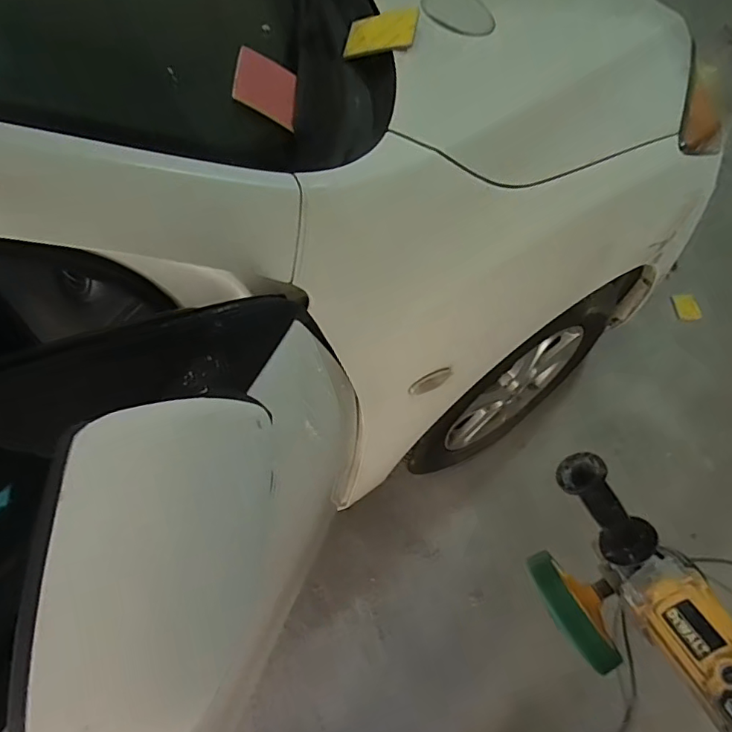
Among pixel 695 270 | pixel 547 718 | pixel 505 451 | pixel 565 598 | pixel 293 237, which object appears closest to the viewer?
pixel 293 237

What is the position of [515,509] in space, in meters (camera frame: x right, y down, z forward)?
(0.397, 0.379, 1.404)

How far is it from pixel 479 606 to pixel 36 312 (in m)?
1.14

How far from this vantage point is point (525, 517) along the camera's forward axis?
4.582 ft

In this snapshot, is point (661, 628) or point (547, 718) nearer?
point (661, 628)

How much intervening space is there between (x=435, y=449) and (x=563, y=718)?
64.3 cm

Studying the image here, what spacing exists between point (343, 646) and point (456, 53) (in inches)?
48.61

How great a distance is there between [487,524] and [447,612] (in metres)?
0.24

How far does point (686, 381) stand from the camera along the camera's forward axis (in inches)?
68.40

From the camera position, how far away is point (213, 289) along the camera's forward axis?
563mm

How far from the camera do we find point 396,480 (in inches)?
55.51

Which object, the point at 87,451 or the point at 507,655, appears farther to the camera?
the point at 507,655

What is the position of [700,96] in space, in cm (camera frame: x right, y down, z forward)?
(58.2, -47.0, 92.3)

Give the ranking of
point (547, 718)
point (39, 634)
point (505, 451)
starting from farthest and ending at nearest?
point (505, 451) → point (547, 718) → point (39, 634)

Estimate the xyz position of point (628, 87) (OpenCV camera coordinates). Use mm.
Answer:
(440, -467, 889)

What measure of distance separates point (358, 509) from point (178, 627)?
1.05m

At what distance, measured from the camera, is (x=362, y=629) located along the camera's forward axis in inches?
49.16

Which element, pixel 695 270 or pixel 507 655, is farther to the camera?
pixel 695 270

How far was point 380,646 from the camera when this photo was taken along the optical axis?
1236 mm

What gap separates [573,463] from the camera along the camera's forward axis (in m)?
0.60

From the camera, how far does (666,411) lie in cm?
173.3

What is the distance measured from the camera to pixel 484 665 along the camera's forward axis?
1228 mm

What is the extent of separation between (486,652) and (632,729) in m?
0.33
